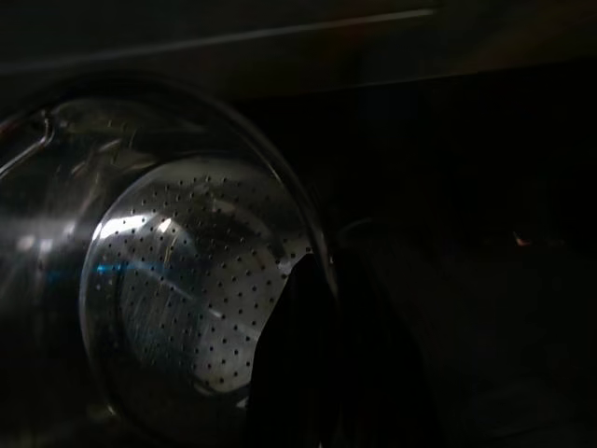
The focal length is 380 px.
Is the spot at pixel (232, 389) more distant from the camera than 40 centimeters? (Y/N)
N

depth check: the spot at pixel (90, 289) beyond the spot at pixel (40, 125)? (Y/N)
Y

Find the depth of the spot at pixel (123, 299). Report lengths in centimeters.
17.4 centimeters

